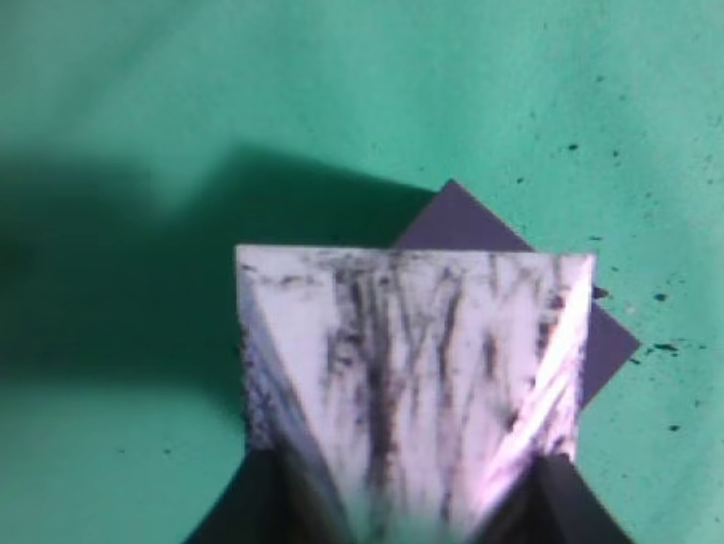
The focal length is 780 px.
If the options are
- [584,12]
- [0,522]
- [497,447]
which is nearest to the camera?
[497,447]

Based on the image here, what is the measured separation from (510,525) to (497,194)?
0.153m

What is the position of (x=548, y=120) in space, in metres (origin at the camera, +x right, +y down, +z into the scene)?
(0.059, -0.048, 0.245)

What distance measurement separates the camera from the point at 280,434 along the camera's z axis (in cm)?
10.8

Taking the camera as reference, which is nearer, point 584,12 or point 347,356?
point 347,356

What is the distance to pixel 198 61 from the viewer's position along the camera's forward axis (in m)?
0.253

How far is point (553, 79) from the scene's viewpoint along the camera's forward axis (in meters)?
0.244

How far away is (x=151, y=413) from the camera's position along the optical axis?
0.844 feet

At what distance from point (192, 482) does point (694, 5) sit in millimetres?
221

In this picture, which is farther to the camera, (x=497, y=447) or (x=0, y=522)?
(x=0, y=522)

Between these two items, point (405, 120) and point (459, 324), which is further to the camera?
point (405, 120)

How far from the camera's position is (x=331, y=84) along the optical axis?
24.9 cm

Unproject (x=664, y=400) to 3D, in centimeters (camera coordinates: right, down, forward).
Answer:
(9.7, 4.1, 24.6)

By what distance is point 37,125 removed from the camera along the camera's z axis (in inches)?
10.18

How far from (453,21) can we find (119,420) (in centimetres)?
16.5

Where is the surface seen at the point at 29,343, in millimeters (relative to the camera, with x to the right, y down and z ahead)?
(-106, 23, 260)

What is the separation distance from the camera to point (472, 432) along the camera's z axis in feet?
0.342

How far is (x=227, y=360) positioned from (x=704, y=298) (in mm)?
153

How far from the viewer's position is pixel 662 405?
246 mm

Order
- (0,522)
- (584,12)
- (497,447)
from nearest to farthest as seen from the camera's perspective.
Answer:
1. (497,447)
2. (584,12)
3. (0,522)

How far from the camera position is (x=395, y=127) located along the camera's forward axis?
247 mm

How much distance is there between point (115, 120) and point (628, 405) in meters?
0.187
